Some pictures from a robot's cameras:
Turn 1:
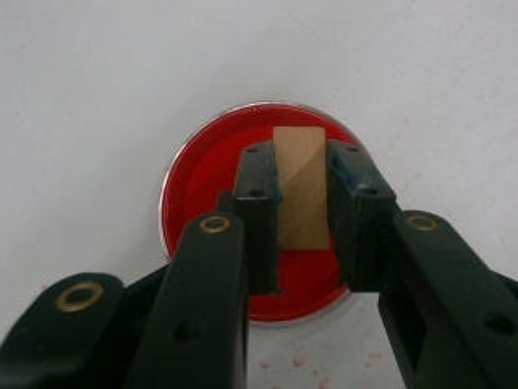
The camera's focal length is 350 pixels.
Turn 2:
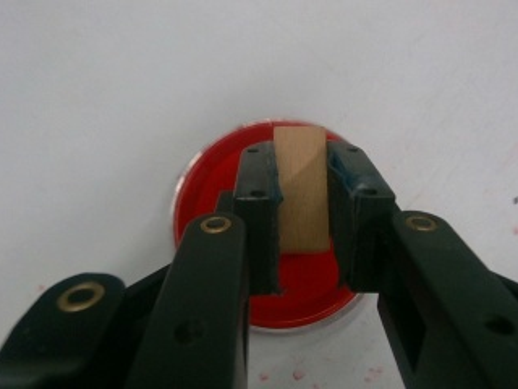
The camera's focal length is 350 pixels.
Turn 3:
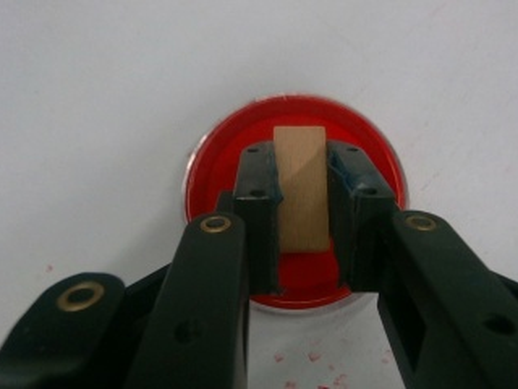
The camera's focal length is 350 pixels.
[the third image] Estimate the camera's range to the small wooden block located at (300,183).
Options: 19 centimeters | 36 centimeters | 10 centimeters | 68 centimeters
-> 10 centimeters
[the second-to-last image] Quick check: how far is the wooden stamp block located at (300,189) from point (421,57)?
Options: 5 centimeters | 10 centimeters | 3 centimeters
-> 10 centimeters
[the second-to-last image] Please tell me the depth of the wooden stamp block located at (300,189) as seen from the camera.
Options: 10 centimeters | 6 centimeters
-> 10 centimeters
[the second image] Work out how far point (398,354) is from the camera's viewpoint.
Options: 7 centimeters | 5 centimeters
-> 7 centimeters
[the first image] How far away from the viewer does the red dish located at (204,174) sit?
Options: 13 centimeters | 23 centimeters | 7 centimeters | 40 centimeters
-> 13 centimeters
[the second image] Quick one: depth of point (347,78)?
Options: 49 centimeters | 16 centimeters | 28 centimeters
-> 16 centimeters
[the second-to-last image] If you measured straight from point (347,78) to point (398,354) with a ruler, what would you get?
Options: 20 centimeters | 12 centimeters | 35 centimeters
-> 12 centimeters
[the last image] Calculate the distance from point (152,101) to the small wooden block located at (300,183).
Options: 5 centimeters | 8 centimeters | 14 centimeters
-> 8 centimeters
